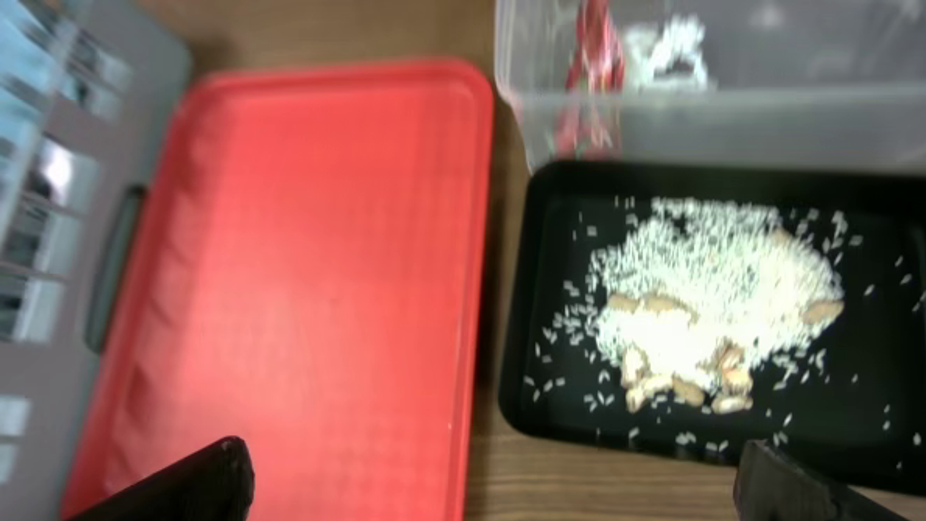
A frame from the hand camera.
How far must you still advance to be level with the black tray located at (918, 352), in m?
0.191 m
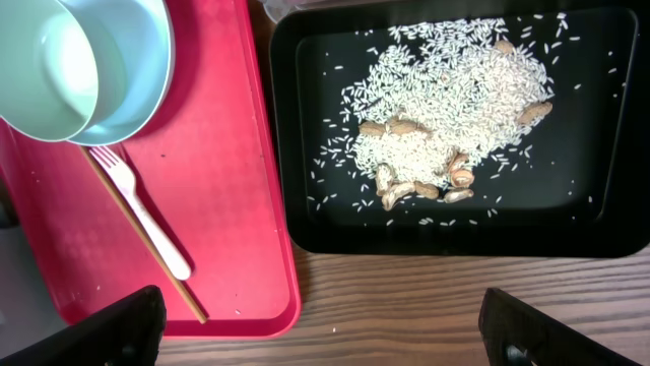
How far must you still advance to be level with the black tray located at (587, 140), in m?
0.173 m
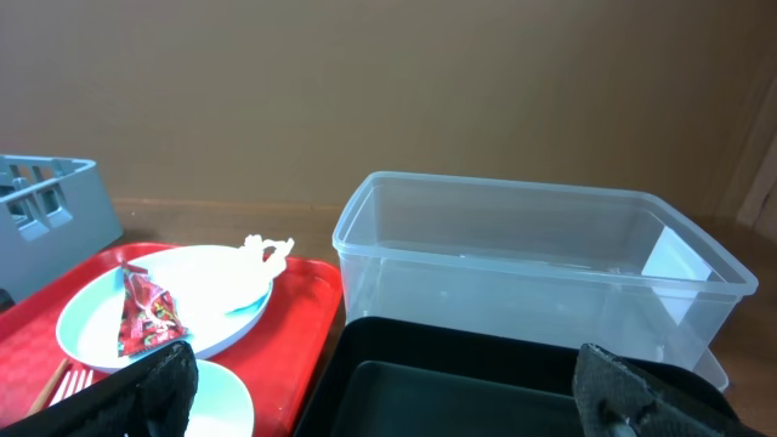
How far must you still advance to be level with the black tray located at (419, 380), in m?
0.162 m
